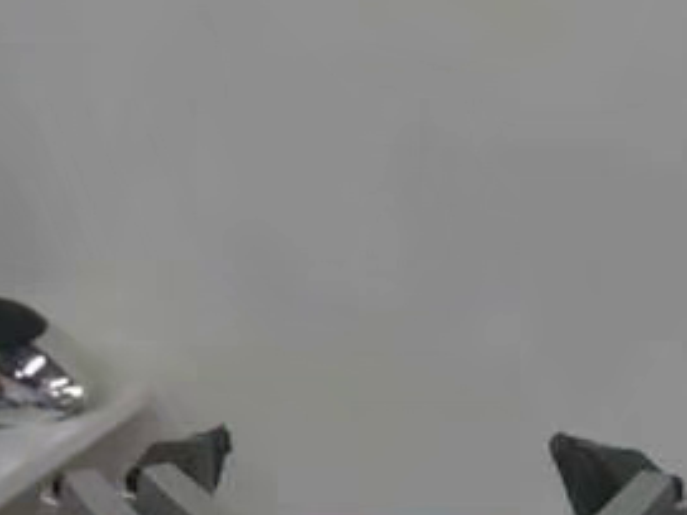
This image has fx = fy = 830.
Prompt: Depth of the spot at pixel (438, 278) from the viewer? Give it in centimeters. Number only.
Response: 72.9

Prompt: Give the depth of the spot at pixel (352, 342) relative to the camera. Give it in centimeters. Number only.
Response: 74.7

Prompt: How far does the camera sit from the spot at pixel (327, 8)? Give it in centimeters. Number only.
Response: 73.5

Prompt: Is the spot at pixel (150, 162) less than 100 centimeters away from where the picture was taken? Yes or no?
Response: yes

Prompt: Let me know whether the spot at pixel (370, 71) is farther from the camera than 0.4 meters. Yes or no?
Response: yes

